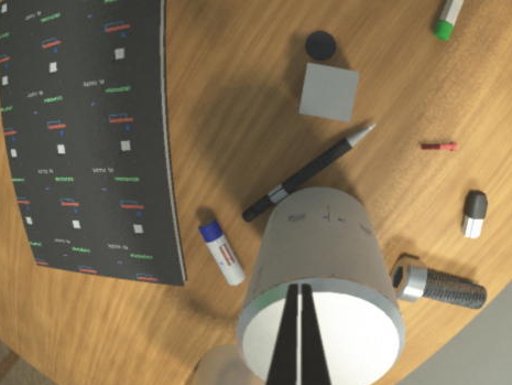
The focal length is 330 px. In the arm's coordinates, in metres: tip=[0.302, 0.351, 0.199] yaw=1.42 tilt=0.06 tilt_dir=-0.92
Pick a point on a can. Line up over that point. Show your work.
Can: at (340, 280)
Going straight down, the gripper lands at: (308, 179)
Error right in the image ≈ 0.014 m
Error up in the image ≈ -0.006 m
Image right, in the arm's axes = (cos(yaw), sin(yaw)) = (cos(1.42), sin(1.42)) = (0.150, 0.989)
Image up, in the arm's axes = (-sin(yaw), cos(yaw)) = (-0.989, 0.150)
Move = error right · image right + error up · image up = 0.014 · (0.150, 0.989) + (-0.006) · (-0.989, 0.150) = (0.008, 0.013) m
Goal = tip + move = (0.302, 0.351) + (0.008, 0.013) = (0.310, 0.364) m
Distance to move = √(0.008² + 0.013²) = 0.015 m
Lined up already (within 0.02 m)? 0.015 < 0.02, so yes
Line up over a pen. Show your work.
Pen: at (304, 174)
Going straight down, the gripper lands at: (308, 179)
Error right in the image ≈ -0.003 m
Error up in the image ≈ 0.004 m
Image right, in the arm's axes = (cos(yaw), sin(yaw)) = (cos(1.42), sin(1.42)) = (0.150, 0.989)
Image up, in the arm's axes = (-sin(yaw), cos(yaw)) = (-0.989, 0.150)
Move = error right · image right + error up · image up = -0.003 · (0.150, 0.989) + 0.004 · (-0.989, 0.150) = (-0.004, -0.002) m
Goal = tip + move = (0.302, 0.351) + (-0.004, -0.002) = (0.298, 0.349) m
Distance to move = √((-0.004)² + (-0.002)²) = 0.004 m
Lined up already (within 0.02 m)? 0.004 < 0.02, so yes
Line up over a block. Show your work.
Block: at (328, 92)
Going straight down, the gripper lands at: (308, 179)
Error right in the image ≈ 0.011 m
Error up in the image ≈ 0.056 m
Image right, in the arm's axes = (cos(yaw), sin(yaw)) = (cos(1.42), sin(1.42)) = (0.150, 0.989)
Image up, in the arm's axes = (-sin(yaw), cos(yaw)) = (-0.989, 0.150)
Move = error right · image right + error up · image up = 0.011 · (0.150, 0.989) + 0.056 · (-0.989, 0.150) = (-0.054, 0.019) m
Goal = tip + move = (0.302, 0.351) + (-0.054, 0.019) = (0.248, 0.370) m
Distance to move = √((-0.054)² + 0.019²) = 0.057 m
Lined up already (within 0.02 m)? 0.057 ≥ 0.02, so no
